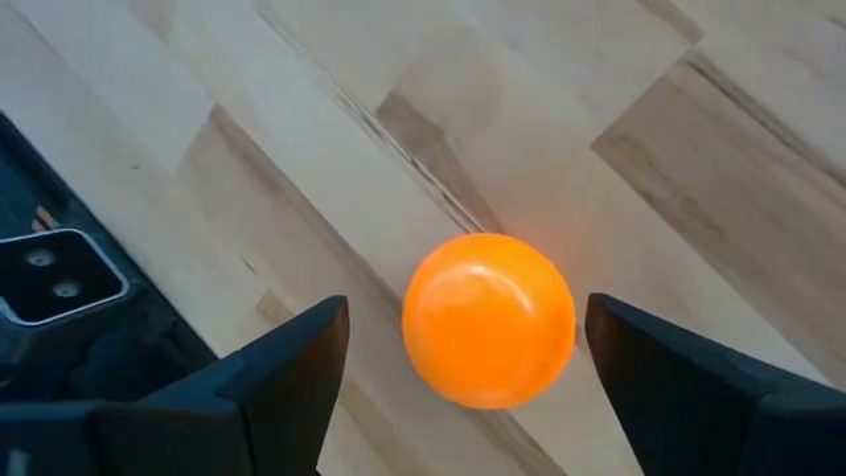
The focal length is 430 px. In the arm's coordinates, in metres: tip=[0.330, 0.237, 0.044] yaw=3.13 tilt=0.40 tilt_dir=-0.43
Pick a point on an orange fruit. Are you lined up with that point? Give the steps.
Orange fruit: at (489, 317)
Going straight down, the gripper lands at: (468, 313)
Offset right in the image ~ 0.006 m
Offset up in the image ~ -0.001 m
Image right, in the arm's axes = (cos(yaw), sin(yaw)) = (cos(3.13), sin(3.13)) = (-1.000, 0.012)
Image up, in the arm's axes = (-sin(yaw), cos(yaw)) = (-0.012, -1.000)
Move = offset right * image right + offset up * image up = 0.006 * (-1.000, 0.012) + (-0.001) * (-0.012, -1.000) = (-0.006, 0.001) m
Goal = tip + move = (0.330, 0.237) + (-0.006, 0.001) = (0.324, 0.238) m
Distance to move = sqrt((-0.006)**2 + 0.001**2) = 0.006 m
Lined up (within 0.02 m)? 0.006 < 0.02, so yes
